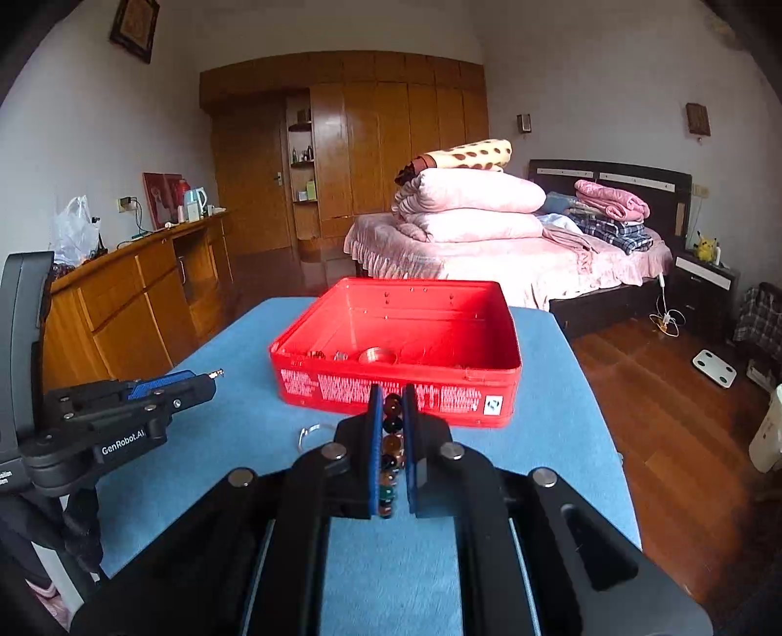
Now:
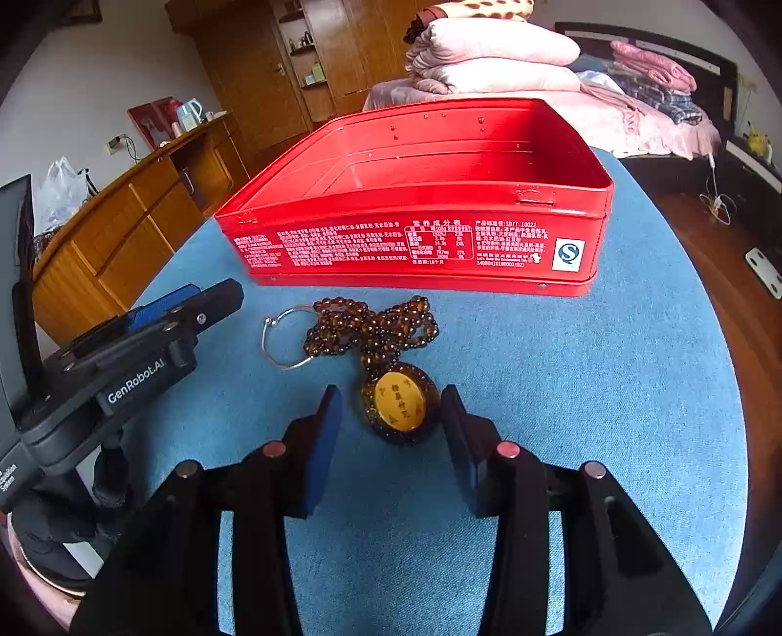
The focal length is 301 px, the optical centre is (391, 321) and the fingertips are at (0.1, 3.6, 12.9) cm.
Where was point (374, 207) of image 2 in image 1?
[383, 372]
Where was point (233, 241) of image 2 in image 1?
[277, 370]
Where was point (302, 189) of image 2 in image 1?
[317, 333]
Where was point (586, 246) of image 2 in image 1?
[504, 401]
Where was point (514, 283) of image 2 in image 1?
[461, 420]
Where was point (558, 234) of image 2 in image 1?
[487, 395]
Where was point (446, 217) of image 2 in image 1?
[425, 385]
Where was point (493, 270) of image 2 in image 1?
[449, 413]
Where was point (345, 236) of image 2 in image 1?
[364, 387]
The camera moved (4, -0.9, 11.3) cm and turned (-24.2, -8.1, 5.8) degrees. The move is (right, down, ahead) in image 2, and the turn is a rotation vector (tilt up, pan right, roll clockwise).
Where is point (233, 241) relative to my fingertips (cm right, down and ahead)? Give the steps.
In image 1: (277, 370)
Lens distortion: too large to triangulate
Estimated depth ≈ 18.9 cm
Right of the camera ≈ -11.3 cm
Down from the camera ≈ -5.7 cm
From the fingertips = (right, down, depth) − fingertips = (-11.3, -5.7, 18.9) − (0.1, 3.6, 12.9) = (-11.4, -9.3, 6.0) cm
Would the fingertips close on that exact spot? no
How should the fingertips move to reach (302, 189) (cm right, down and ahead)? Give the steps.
In image 1: (317, 333)
Lens distortion: too large to triangulate
Estimated depth ≈ 27.1 cm
Right of the camera ≈ -8.9 cm
Down from the camera ≈ -13.1 cm
From the fingertips = (right, down, depth) − fingertips = (-8.9, -13.1, 27.1) − (0.1, 3.6, 12.9) = (-9.0, -16.7, 14.2) cm
Would the fingertips close on that exact spot? no
